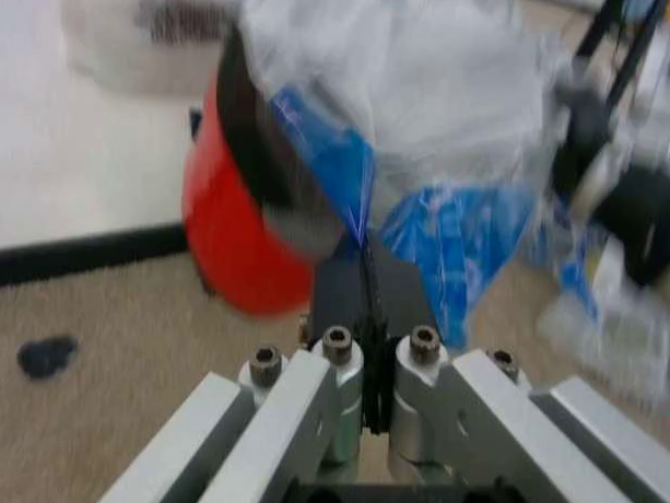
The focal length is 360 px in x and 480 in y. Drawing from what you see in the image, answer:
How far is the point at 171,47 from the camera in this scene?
41.6 centimetres

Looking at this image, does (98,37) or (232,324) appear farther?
(232,324)

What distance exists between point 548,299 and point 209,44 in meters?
0.799

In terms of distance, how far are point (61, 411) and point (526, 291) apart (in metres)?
0.869

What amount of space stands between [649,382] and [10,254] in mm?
1041

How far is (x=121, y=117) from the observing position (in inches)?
17.48

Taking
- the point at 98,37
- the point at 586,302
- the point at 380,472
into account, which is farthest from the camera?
the point at 586,302

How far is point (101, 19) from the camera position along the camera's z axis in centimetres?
37.2

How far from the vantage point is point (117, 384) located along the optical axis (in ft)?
1.522

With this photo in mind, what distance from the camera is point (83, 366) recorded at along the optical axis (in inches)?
18.12

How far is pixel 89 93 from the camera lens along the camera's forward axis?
0.411 meters

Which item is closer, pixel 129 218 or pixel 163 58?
pixel 163 58

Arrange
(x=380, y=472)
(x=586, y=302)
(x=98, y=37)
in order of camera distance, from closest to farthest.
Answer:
(x=98, y=37) < (x=380, y=472) < (x=586, y=302)

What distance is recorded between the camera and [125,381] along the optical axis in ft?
1.539

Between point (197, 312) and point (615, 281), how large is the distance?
0.747 meters

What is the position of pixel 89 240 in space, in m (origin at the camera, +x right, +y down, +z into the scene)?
(-0.359, -0.013, 0.507)

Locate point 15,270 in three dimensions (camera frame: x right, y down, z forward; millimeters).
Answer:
(-437, 20, 472)

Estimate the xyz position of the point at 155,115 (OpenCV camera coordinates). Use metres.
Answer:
(-0.238, -0.136, 0.465)

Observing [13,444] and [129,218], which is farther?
[129,218]

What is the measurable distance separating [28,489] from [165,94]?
0.371 m

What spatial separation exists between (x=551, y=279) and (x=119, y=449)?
918 millimetres

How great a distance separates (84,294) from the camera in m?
0.510

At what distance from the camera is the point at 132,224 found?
534mm
